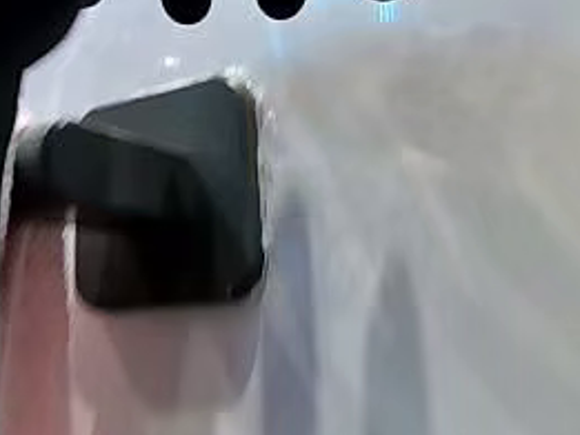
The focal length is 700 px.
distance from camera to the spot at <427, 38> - 23.2 centimeters
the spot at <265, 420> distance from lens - 23.0 centimeters
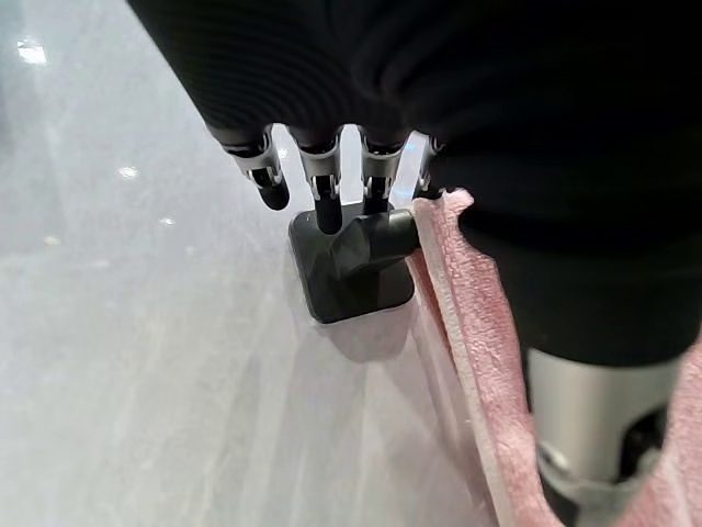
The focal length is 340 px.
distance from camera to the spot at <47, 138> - 17.3 centimeters
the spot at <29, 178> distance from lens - 17.0 centimeters
